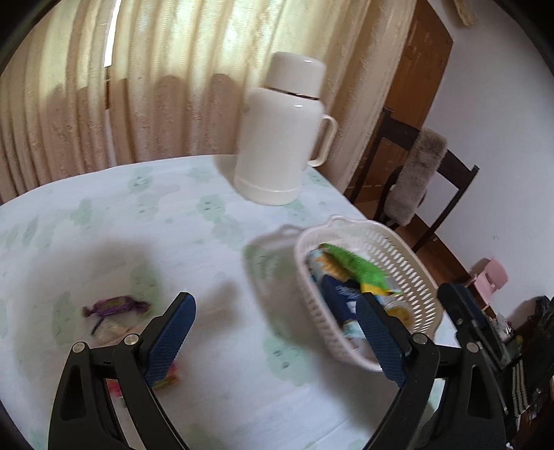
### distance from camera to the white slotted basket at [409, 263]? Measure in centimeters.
23.7

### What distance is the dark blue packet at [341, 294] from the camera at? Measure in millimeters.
171

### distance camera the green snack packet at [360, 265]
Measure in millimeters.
193

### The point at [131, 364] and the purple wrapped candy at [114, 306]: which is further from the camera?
purple wrapped candy at [114, 306]

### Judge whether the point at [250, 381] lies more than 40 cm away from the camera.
No

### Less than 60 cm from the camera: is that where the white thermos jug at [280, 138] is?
Yes

